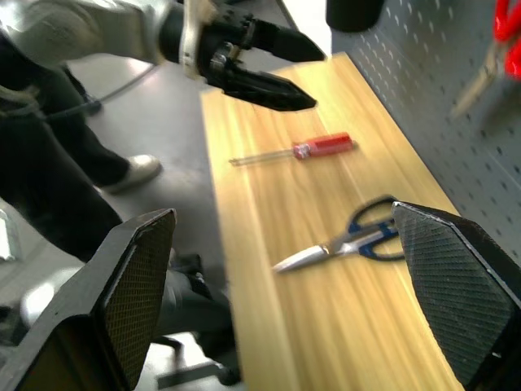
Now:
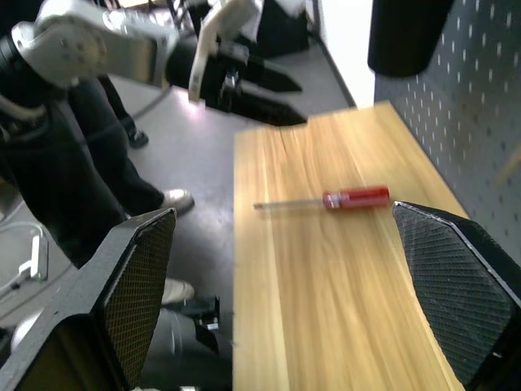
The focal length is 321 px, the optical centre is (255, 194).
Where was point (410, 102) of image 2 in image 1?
[365, 53]
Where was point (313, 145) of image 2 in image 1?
hidden
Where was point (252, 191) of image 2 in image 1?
[226, 148]
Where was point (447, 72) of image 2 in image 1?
[396, 24]
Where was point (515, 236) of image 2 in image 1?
[453, 166]
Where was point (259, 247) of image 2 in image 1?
[239, 199]
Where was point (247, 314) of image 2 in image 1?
[236, 257]
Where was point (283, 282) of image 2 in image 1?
[265, 226]
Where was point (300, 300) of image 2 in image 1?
[282, 240]
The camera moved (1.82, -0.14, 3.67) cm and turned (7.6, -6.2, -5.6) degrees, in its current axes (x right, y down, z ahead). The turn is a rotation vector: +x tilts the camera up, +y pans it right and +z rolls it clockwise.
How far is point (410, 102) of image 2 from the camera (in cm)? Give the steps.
Same point in image 1: (365, 53)
Lens distortion: small
With the camera's turn undone = (365, 53) rotated by (-7.6, 6.2, 5.6) degrees = (411, 109)
Shift in y = 109 − 102 = 7 px, too small to triangulate
Depth ≈ 48.8 cm
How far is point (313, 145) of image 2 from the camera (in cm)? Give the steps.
Same point in image 1: hidden, so can't triangulate
Depth ≈ 53.0 cm
